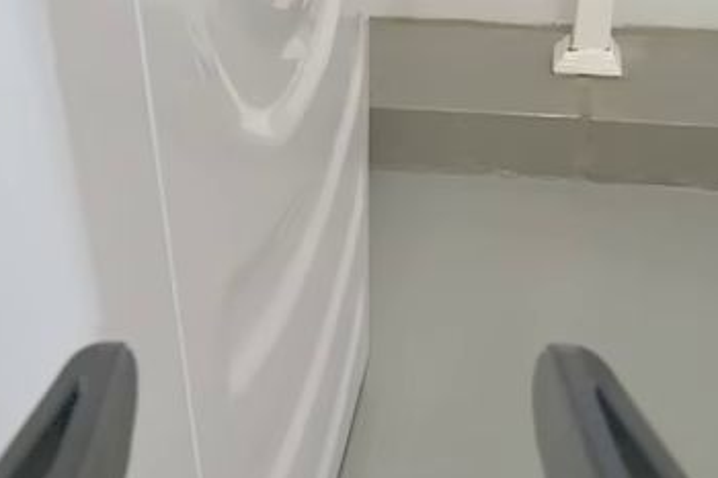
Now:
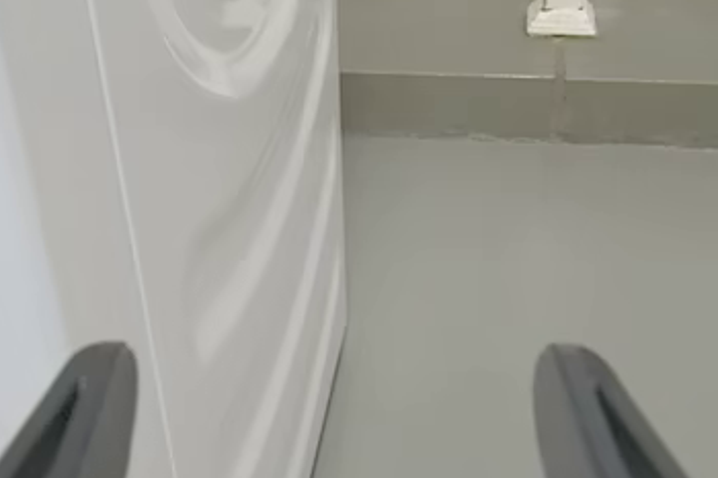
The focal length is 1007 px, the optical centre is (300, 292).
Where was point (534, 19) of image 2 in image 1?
[560, 58]
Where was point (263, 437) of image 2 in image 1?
[287, 470]
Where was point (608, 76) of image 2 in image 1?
[633, 117]
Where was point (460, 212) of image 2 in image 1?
[483, 248]
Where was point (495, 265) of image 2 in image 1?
[517, 302]
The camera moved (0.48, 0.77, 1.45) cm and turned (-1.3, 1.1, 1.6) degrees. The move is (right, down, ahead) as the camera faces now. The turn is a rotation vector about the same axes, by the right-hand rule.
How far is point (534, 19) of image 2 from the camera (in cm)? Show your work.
In image 1: (560, 58)
Lens distortion: small
With the camera's turn undone = (560, 58) rotated by (1.3, -1.1, -1.6) degrees = (534, 28)
Shift in y = 28 - 19 = 9 px, too small to triangulate
Depth ≈ 116.9 cm
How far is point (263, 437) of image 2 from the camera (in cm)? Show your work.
In image 1: (287, 470)
Lens distortion: small
With the camera's turn undone = (287, 470) rotated by (1.3, -1.1, -1.6) degrees = (272, 447)
Shift in y = 447 - 437 = 10 px
Pixels from centre = 447 - 292 = 155 px
Depth = (focal length * move down - pixels from centre * move ahead) / shift = (1007 * 0.77 - 155 * 1.45) / 10 = (775.39 - 224.75) / 10 = 550.64 / 10 = 55.1 cm
